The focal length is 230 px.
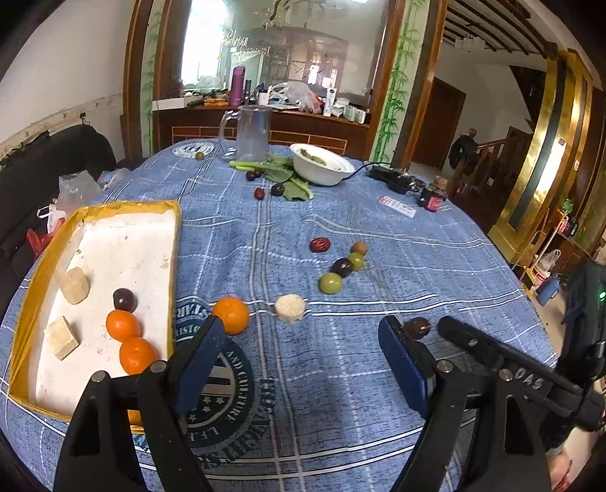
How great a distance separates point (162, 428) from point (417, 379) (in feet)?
0.276

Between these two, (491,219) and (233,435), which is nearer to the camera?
(233,435)

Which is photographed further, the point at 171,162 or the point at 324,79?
the point at 324,79

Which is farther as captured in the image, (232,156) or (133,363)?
(232,156)

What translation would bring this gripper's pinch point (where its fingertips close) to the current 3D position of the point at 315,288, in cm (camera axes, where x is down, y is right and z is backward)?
(0.4, 1.6, -13.7)

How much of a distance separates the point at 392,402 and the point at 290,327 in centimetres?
12.5

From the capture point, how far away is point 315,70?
104.1 cm

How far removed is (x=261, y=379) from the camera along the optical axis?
6.86 inches

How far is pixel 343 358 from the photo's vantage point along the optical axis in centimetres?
20.4

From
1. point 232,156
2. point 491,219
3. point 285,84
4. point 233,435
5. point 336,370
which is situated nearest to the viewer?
point 233,435

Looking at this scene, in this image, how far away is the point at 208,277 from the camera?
24.9 centimetres

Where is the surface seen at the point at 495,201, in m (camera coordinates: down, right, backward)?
(-0.722, 2.620, -2.268)

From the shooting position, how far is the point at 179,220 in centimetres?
27.5

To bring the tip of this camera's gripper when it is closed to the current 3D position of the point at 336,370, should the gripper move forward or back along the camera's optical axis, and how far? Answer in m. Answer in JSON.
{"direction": "forward", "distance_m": 0.063}

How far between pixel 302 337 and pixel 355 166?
0.591 m

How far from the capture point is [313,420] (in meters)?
0.149

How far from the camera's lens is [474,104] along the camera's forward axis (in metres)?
3.036

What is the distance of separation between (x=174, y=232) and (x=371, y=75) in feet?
4.617

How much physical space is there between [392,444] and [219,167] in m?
0.586

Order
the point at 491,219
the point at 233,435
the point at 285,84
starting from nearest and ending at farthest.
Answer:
the point at 233,435
the point at 285,84
the point at 491,219

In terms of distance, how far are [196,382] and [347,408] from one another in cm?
14.5

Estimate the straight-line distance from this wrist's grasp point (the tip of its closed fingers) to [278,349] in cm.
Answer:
8.9

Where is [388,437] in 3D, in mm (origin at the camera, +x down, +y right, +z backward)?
(155, 73, -143)

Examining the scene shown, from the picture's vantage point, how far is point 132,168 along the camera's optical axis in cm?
92.9

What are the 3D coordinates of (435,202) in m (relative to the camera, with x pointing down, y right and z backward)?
(-0.133, 0.338, -0.510)

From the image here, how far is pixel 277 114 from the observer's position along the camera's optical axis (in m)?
1.001

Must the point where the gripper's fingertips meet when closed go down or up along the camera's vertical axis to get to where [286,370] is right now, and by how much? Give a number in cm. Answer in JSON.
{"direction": "down", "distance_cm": 6.5}
